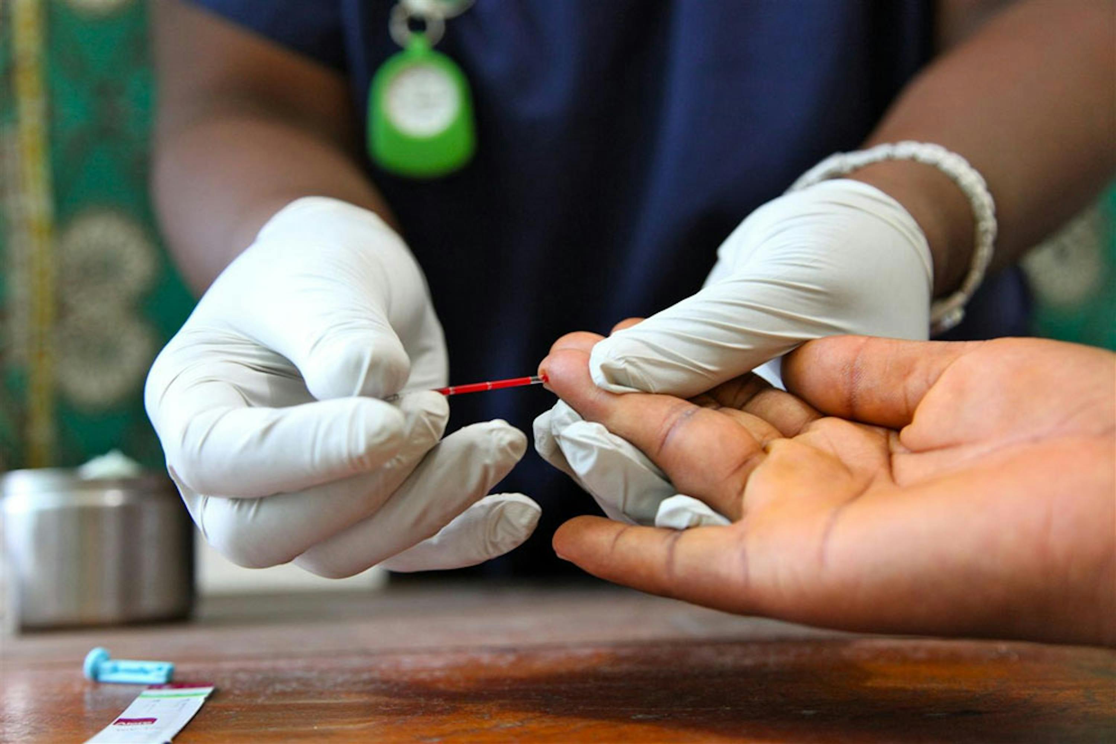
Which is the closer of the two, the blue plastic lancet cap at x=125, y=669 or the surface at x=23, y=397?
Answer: blue plastic lancet cap at x=125, y=669
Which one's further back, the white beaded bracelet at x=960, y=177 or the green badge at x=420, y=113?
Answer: green badge
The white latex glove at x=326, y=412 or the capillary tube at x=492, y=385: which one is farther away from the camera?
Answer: capillary tube
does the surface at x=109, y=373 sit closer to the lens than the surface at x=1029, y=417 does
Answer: no
